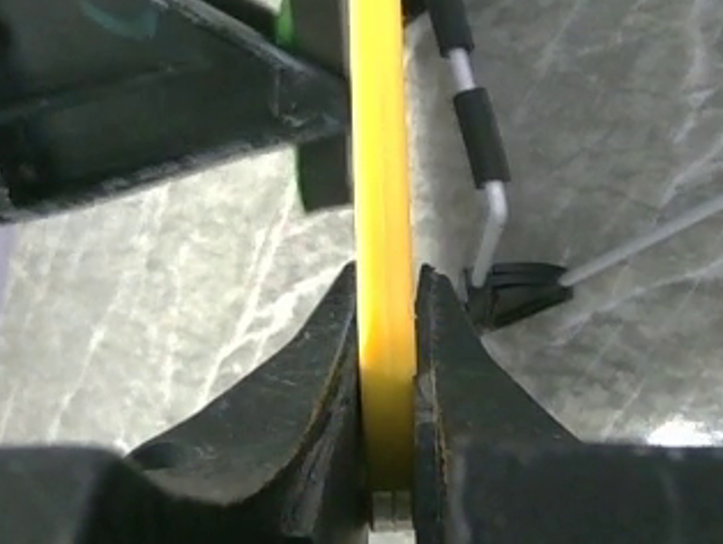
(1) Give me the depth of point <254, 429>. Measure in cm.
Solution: Around 8.6 centimetres.
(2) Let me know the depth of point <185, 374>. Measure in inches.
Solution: Around 21.8 inches.
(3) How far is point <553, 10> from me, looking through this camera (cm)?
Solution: Around 34.6 centimetres.
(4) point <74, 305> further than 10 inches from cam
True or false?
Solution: True.
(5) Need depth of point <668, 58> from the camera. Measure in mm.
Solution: Around 307 millimetres.
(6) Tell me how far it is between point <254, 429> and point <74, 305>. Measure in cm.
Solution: Around 62.4 centimetres.
